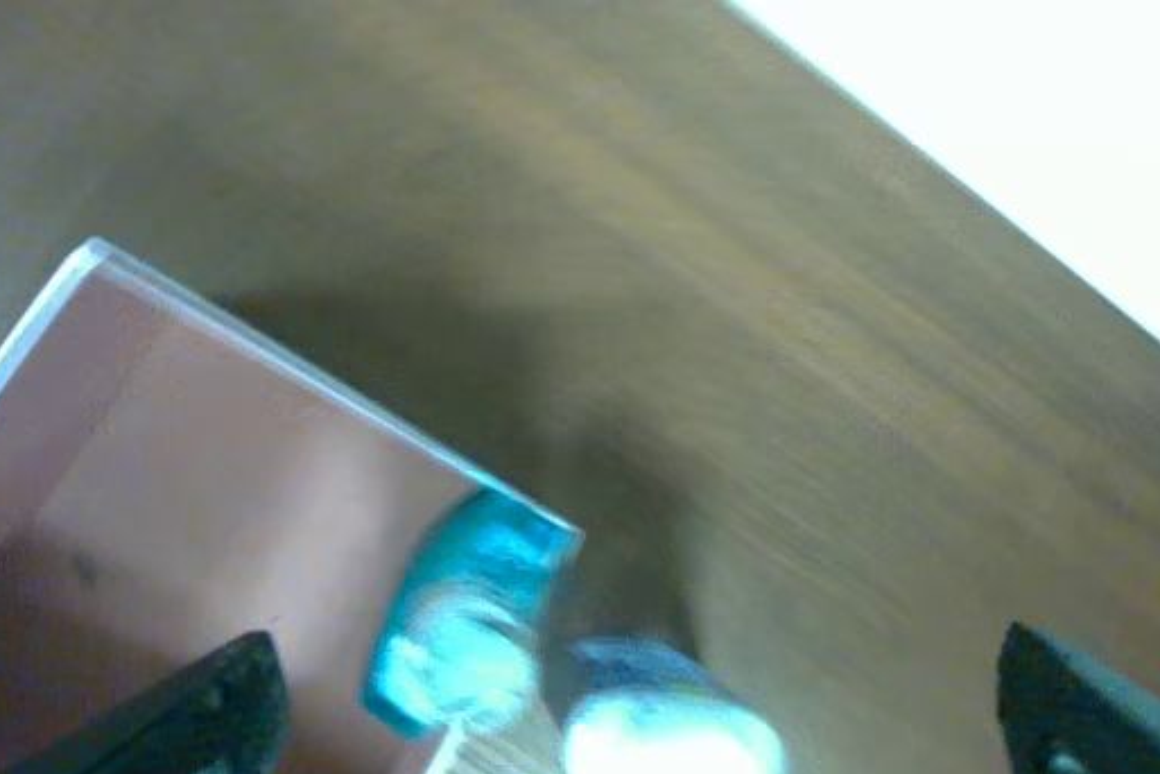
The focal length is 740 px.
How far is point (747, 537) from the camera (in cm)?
38.1
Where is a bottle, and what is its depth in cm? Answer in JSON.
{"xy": [453, 664], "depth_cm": 22.2}
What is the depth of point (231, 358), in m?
0.334
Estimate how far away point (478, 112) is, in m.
0.368
